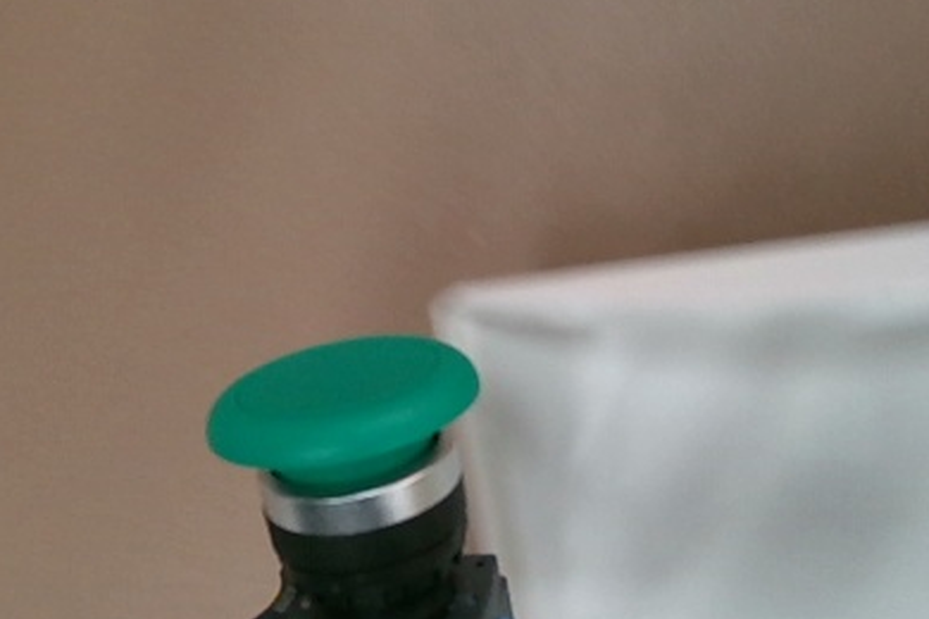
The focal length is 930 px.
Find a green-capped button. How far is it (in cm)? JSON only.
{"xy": [337, 415], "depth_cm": 12.6}
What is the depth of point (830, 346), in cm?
23.4
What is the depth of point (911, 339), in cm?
22.9
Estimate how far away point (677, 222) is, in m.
0.269
